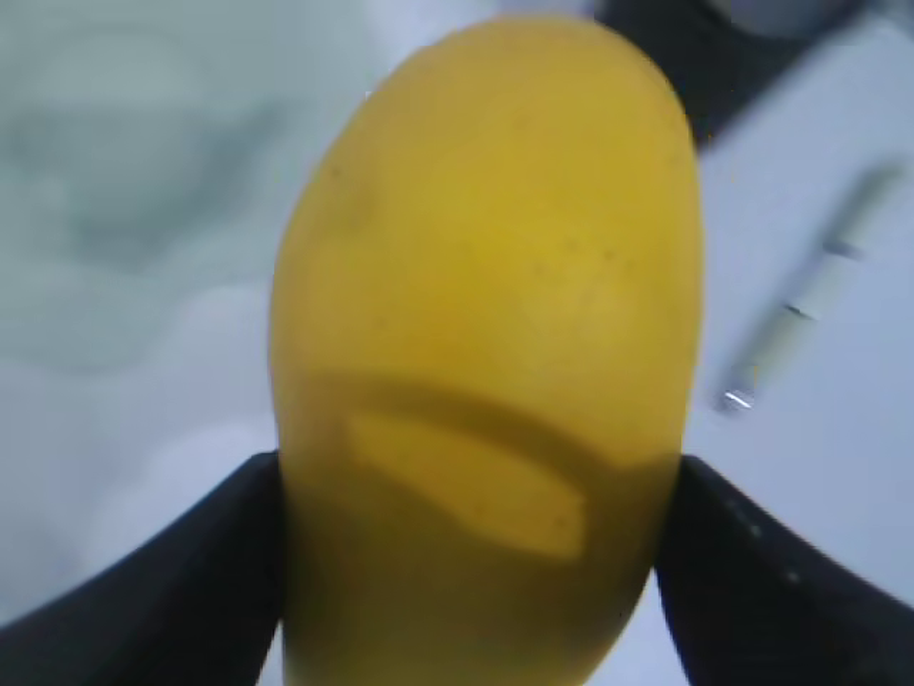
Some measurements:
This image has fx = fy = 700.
Question: The smooth yellow-orange mango seen at (483, 339): offset from the fingertips, in the hand frame, in meters?
Answer: 0.001 metres to the right, 0.041 metres up and 0.026 metres back.

